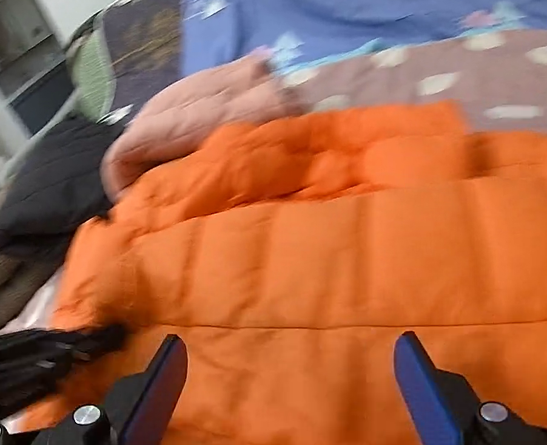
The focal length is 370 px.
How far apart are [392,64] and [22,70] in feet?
10.46

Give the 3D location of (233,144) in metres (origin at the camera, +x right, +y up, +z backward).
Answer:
(-0.033, 0.064, -0.296)

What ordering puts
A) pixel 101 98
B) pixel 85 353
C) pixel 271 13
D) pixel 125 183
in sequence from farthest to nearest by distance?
pixel 101 98 > pixel 271 13 > pixel 125 183 > pixel 85 353

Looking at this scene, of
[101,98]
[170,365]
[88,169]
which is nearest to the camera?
[170,365]

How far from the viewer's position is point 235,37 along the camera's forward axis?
3.226 feet

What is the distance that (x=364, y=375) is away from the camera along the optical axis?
0.15 meters

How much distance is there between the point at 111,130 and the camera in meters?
0.56

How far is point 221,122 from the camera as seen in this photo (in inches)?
14.03

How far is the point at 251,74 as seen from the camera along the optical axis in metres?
0.40

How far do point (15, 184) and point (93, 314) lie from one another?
355 millimetres

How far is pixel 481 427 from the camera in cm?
6.3

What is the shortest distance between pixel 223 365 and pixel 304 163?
0.17 meters

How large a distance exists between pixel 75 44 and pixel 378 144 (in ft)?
5.40

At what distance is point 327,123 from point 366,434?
0.23 m

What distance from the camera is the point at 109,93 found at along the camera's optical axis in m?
1.36

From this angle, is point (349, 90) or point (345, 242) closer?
point (345, 242)

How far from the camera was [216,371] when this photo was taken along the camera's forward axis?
178mm

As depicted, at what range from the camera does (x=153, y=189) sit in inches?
12.66

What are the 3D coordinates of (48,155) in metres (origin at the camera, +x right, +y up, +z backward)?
(-0.347, 0.105, -0.486)

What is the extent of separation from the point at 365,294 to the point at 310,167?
0.14 metres

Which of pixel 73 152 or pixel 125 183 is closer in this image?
pixel 125 183

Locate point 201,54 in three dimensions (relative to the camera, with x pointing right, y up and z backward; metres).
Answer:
(-0.225, 0.512, -1.036)

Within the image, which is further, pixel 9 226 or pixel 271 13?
pixel 271 13
